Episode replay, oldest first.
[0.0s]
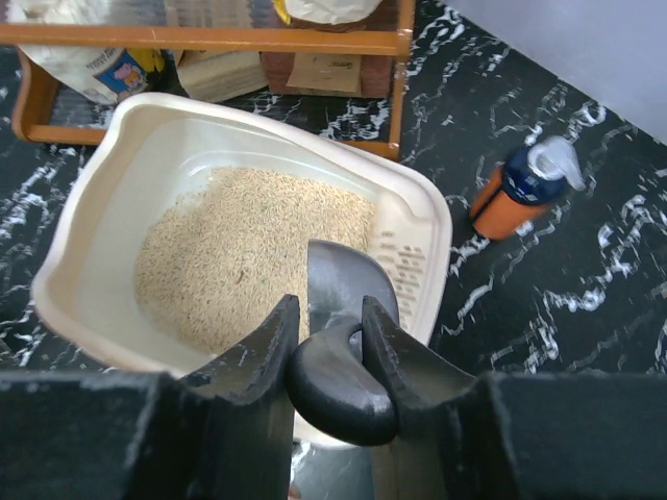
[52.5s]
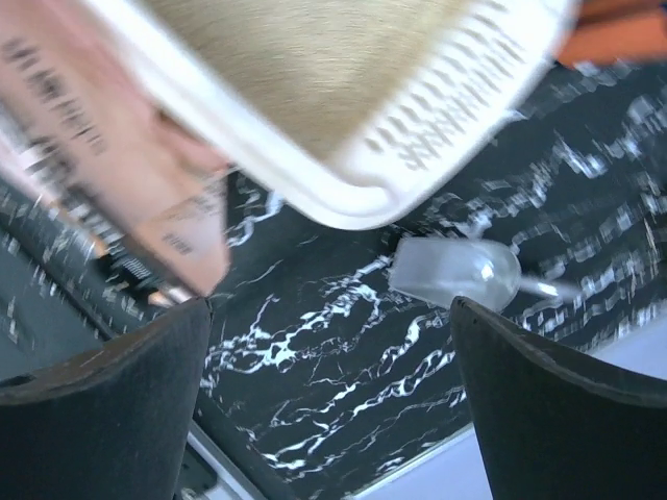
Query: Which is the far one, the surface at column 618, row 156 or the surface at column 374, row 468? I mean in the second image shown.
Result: The surface at column 374, row 468.
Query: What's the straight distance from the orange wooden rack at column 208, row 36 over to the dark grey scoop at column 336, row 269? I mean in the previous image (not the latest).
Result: 319 mm.
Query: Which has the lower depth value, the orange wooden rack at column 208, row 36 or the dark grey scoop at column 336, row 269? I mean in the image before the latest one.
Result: The dark grey scoop.
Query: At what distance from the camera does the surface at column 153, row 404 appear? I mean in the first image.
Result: 35 mm.
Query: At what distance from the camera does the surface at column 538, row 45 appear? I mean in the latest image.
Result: 303 mm.
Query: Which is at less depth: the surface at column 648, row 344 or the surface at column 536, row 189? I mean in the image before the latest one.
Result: The surface at column 536, row 189.
